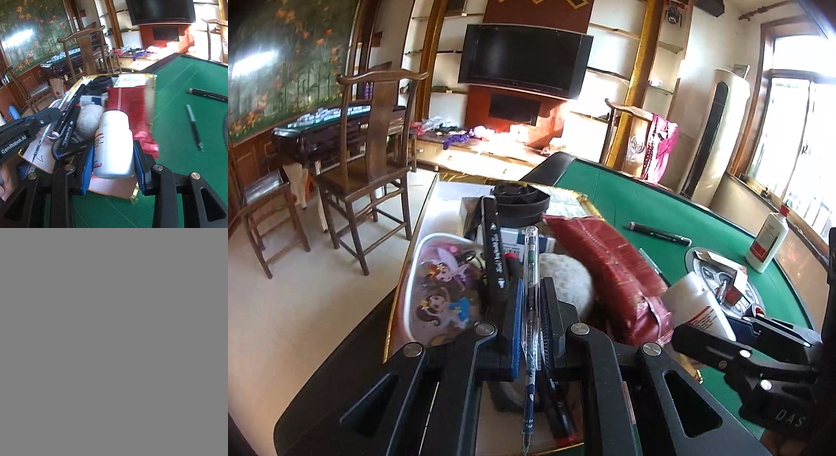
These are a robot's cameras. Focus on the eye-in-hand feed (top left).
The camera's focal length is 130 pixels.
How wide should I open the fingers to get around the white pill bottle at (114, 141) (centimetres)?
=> 3.3 cm.
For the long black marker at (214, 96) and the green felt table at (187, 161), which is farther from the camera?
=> The long black marker.
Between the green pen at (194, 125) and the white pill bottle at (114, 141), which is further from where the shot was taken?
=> The green pen.
